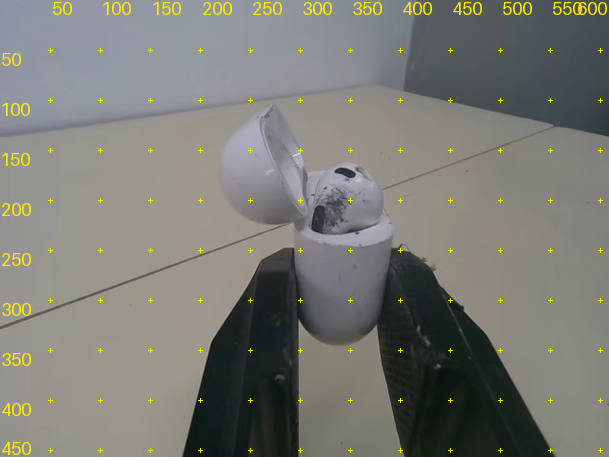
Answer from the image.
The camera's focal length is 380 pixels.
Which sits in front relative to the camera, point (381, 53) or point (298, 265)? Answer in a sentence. Between point (298, 265) and point (381, 53), the nearer to the camera turns out to be point (298, 265).
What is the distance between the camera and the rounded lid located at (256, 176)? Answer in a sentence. Seen from the camera, the rounded lid located at (256, 176) lies at a depth of 6.7 cm.
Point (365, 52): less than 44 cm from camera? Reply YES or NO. NO.
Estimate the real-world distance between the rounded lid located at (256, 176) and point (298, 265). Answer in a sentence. The 3D distance between the rounded lid located at (256, 176) and point (298, 265) comes to 2.1 cm.
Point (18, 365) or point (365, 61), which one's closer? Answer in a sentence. In the comparison between point (365, 61) and point (18, 365), the closer to the camera is point (18, 365).
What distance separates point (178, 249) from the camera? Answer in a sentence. Seen from the camera, point (178, 249) lies at a depth of 27.7 cm.
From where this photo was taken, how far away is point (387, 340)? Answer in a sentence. From the lens, point (387, 340) is about 7.6 cm away.
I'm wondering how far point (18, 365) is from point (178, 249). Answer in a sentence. Measured point to point, point (178, 249) and point (18, 365) are 11.6 cm apart.
